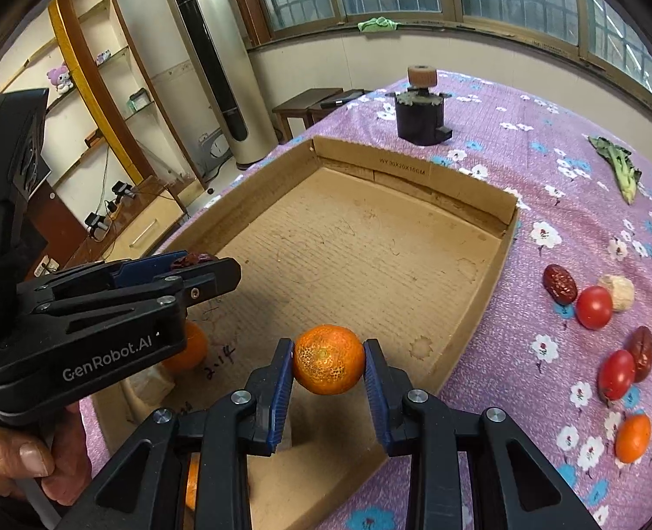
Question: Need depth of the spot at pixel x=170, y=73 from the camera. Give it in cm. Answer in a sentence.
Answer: In camera coordinates, the spot at pixel x=170, y=73 has a depth of 125.9 centimetres.

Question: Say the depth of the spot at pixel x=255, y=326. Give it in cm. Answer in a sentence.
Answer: The range from the camera to the spot at pixel x=255, y=326 is 17.0 centimetres.

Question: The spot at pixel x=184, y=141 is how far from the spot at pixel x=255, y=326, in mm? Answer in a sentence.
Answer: The distance from the spot at pixel x=255, y=326 to the spot at pixel x=184, y=141 is 1991 millimetres.

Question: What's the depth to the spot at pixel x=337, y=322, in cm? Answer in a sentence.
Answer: The camera is separated from the spot at pixel x=337, y=322 by 16.0 centimetres.

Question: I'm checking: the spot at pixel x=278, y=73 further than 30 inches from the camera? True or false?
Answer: True

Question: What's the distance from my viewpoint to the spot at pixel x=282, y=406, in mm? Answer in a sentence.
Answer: Looking through the camera, the spot at pixel x=282, y=406 is about 80 millimetres away.

